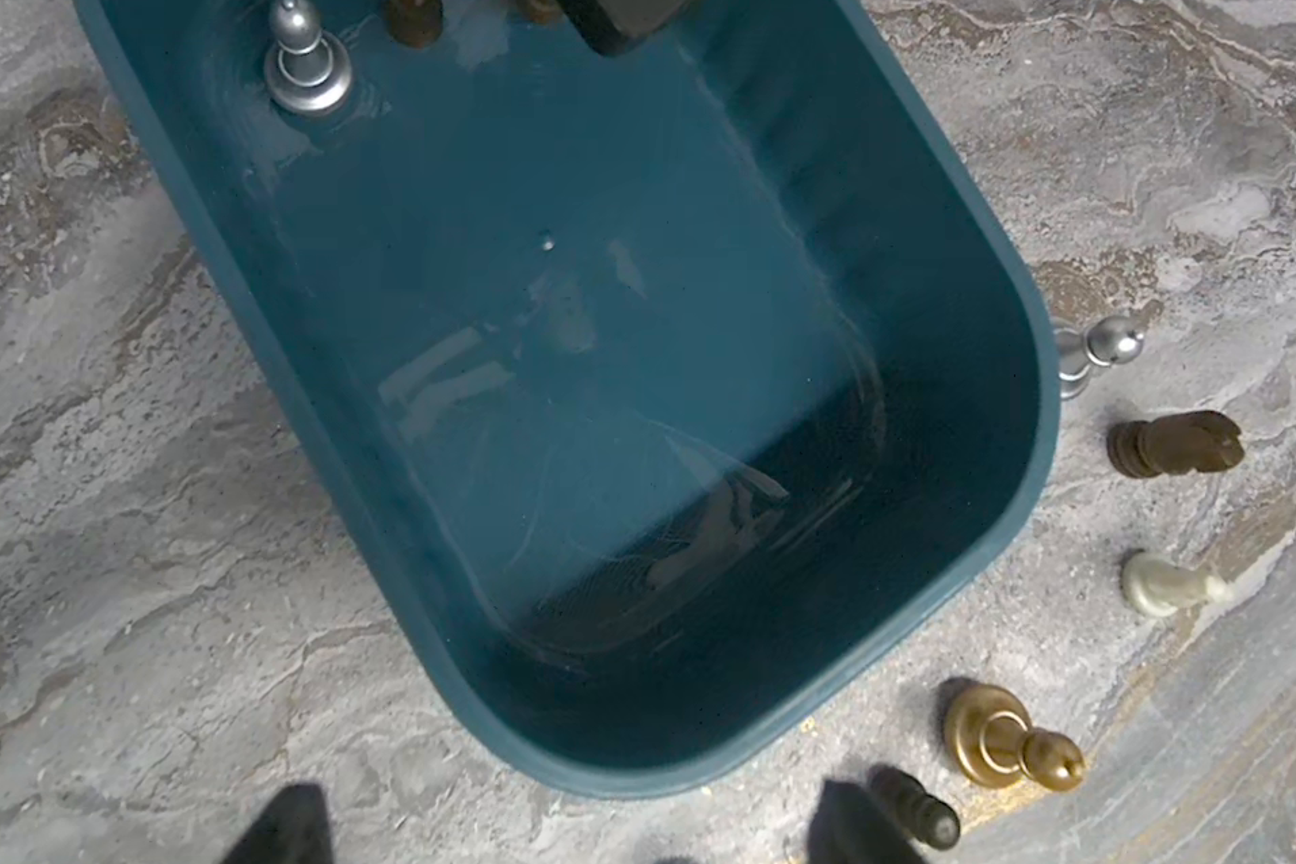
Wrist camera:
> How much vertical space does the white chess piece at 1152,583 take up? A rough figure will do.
0.03 meters.
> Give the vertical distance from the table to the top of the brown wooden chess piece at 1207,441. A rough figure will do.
0.04 meters.
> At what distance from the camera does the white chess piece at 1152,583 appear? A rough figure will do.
0.26 meters.
